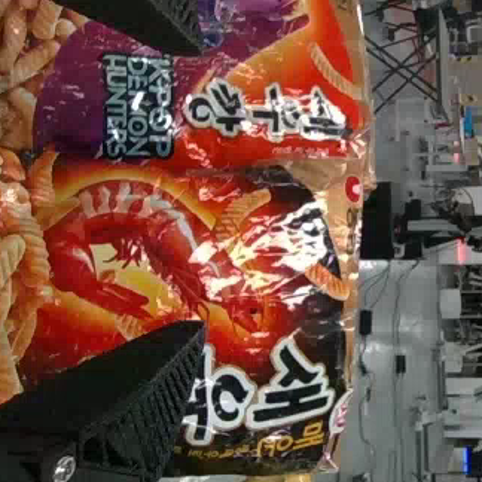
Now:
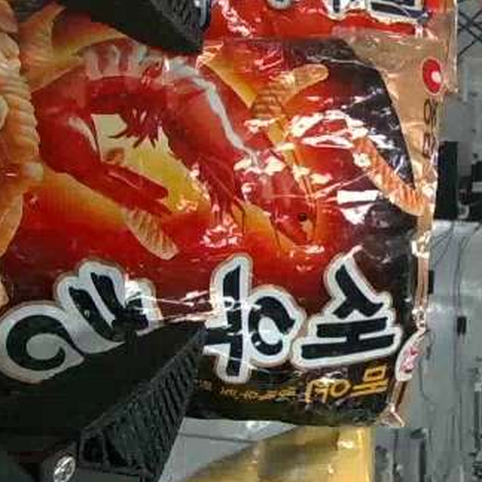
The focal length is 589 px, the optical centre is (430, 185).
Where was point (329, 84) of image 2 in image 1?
[272, 205]
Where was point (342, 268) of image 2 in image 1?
[285, 347]
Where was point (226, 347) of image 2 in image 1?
[195, 417]
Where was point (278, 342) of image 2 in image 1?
[235, 410]
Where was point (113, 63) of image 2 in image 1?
[104, 202]
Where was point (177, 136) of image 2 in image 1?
[155, 256]
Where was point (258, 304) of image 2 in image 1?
[219, 381]
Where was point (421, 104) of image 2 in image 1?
[344, 213]
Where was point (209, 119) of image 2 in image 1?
[179, 241]
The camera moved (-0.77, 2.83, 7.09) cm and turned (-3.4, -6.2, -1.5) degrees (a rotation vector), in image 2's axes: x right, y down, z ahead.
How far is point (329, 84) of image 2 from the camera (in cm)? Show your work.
In image 1: (272, 205)
Lens distortion: small
Without the rotation = (272, 205) rotated by (3.4, 6.2, 1.5) degrees = (339, 167)
Parallax in y = 167 - 84 = 83 px
Pixels from centre = 167 - 185 = -18 px
Depth = (focal length * move down - pixels from centre * move ahead) / parallax = (589 * 2.83 - (-18) * 7.09) / 83 = (1666.87 - (-127.62)) / 83 = 1794.49 / 83 = 21.6 cm
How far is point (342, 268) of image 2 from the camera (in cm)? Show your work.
In image 1: (285, 347)
Lens distortion: small
Without the rotation = (285, 347) rotated by (3.4, 6.2, 1.5) degrees = (349, 304)
Parallax in y = 304 - 268 = 36 px
Pixels from centre = 304 - 185 = 119 px
Depth = (focal length * move down - pixels from centre * move ahead) / parallax = (589 * 2.83 - 119 * 7.09) / 36 = (1666.87 - 843.71) / 36 = 823.16 / 36 = 22.9 cm
